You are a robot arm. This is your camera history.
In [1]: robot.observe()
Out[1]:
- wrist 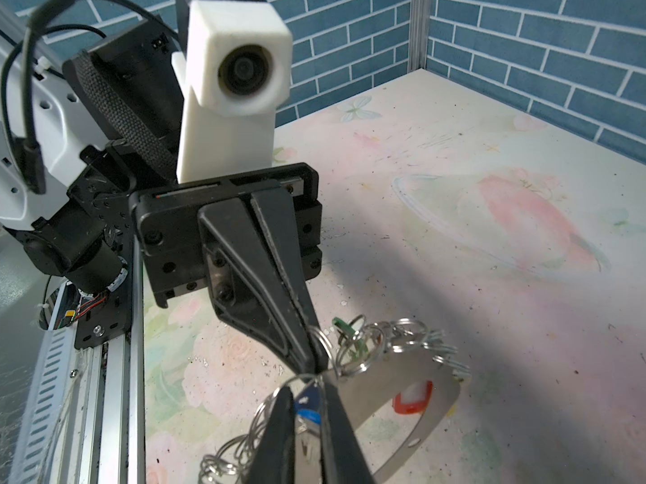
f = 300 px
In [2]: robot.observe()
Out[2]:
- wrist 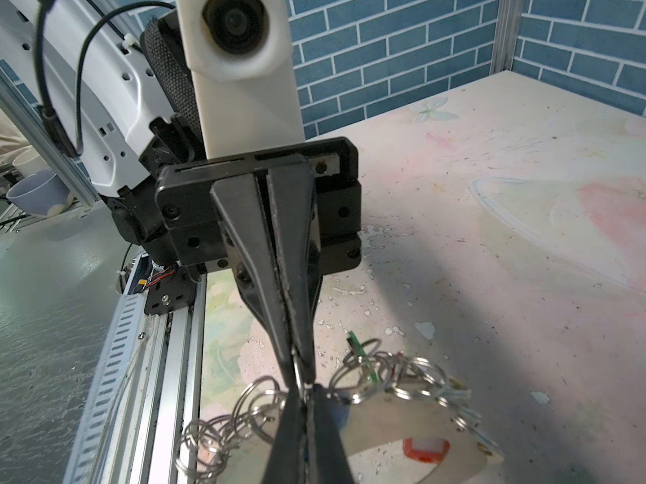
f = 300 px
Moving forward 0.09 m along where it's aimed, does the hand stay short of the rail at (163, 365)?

Yes

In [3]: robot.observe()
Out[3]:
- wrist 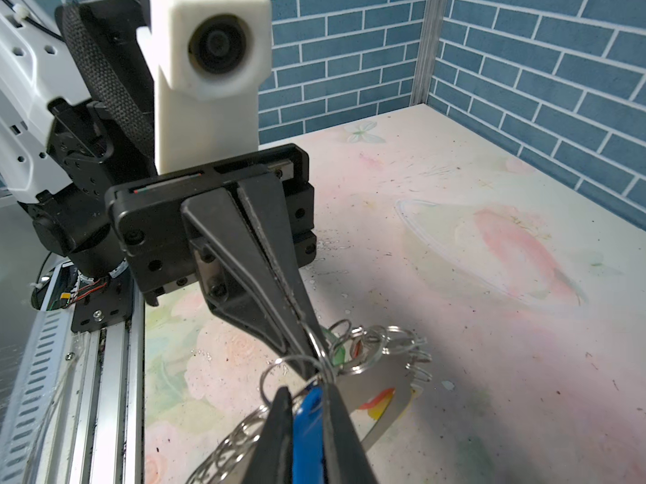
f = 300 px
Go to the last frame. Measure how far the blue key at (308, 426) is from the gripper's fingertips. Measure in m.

0.022 m

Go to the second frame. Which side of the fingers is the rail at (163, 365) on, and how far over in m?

0.167 m to the left

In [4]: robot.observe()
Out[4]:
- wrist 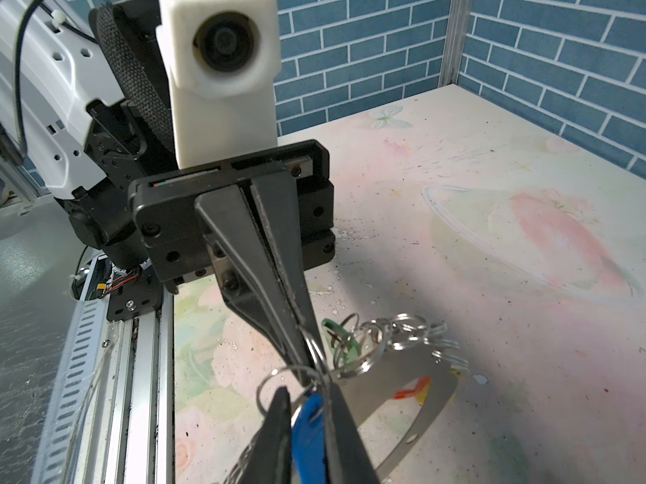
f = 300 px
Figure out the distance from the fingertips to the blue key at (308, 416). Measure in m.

0.019 m

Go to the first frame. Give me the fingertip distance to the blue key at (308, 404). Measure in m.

0.017 m

